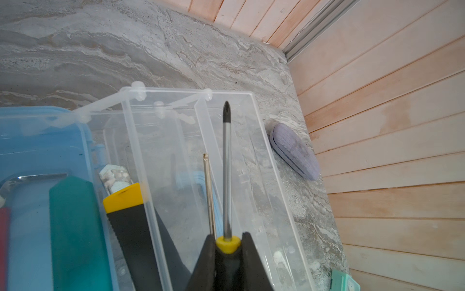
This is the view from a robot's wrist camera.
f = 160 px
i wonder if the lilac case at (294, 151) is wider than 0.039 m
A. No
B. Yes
B

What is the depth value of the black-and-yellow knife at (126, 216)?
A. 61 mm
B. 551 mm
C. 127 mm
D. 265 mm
C

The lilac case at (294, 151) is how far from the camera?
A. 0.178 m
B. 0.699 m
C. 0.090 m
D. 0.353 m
D

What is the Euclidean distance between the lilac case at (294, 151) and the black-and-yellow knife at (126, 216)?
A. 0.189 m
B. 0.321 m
B

